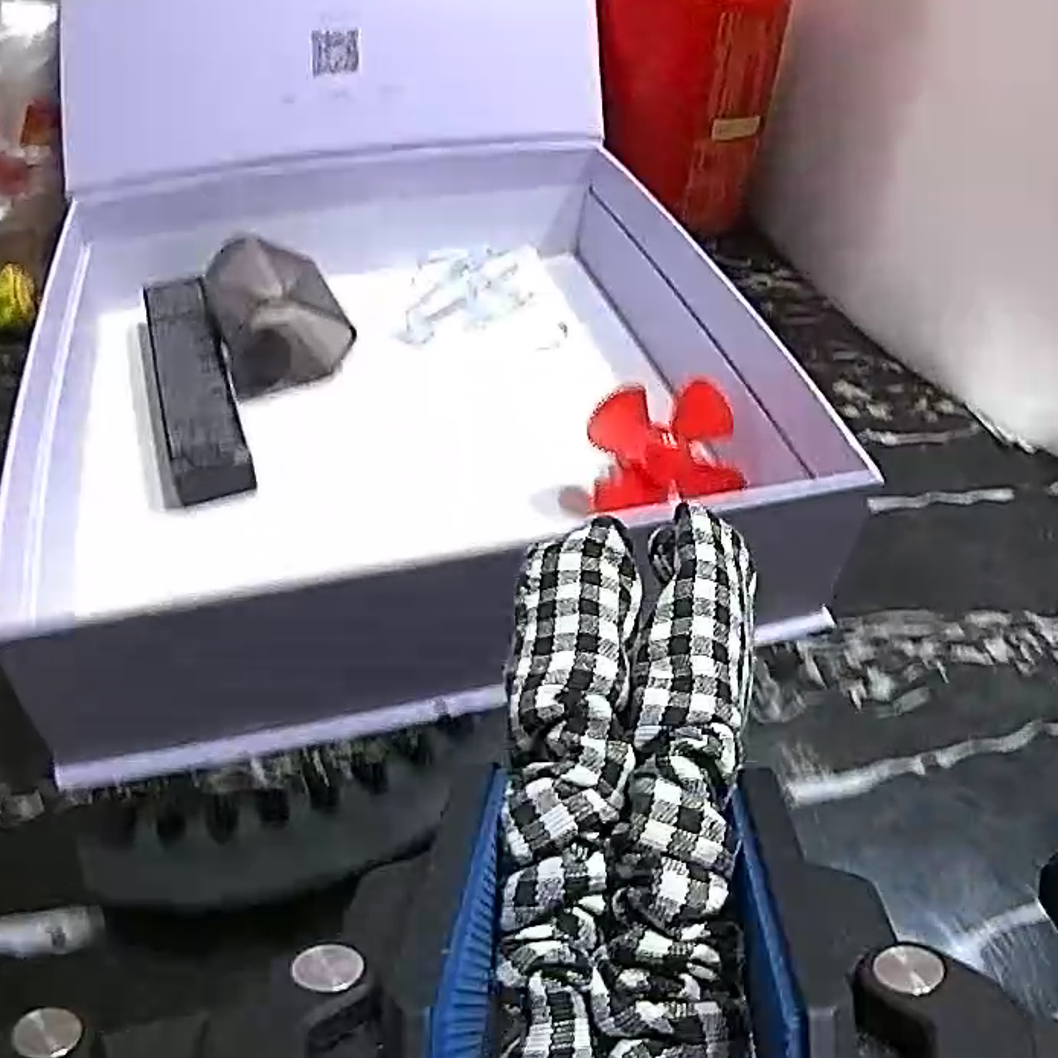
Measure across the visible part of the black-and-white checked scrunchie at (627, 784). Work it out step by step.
Real size ≈ 2.8 cm
Edges: (498, 843), (734, 855)
Apparent size = sqrt((734 - 498)^2 + (855 - 843)^2) = 236 px
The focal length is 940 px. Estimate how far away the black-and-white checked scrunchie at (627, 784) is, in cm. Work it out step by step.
Depth = focal length * real size / apparent size = 940 * 2.8 / 236 = 11.2 cm
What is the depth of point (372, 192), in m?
0.351
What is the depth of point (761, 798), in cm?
11.0
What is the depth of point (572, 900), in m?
0.102
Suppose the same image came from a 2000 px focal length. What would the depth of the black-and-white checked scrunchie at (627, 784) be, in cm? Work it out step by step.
Depth = focal length * real size / apparent size = 2000 * 2.8 / 236 = 23.7 cm
